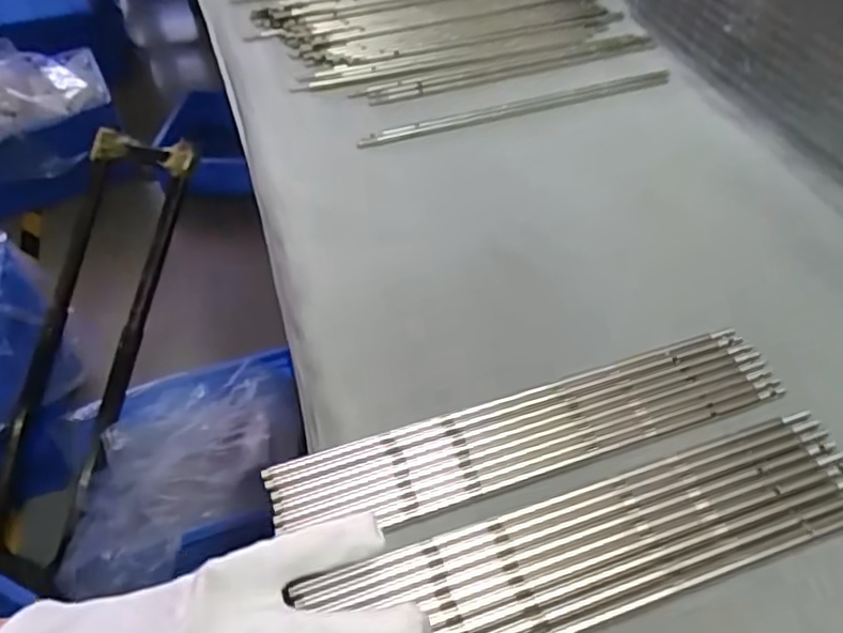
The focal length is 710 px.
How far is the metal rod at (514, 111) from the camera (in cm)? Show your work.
Edge pixels: (358, 143), (669, 74)
Actual size ≈ 24.5 cm
Size in the image = √((669 − 358)² + (143 − 74)²) = 319 px
Distance = focal length × actual size ÷ size in the image = 710 × 24.5 ÷ 319 = 54.5 cm
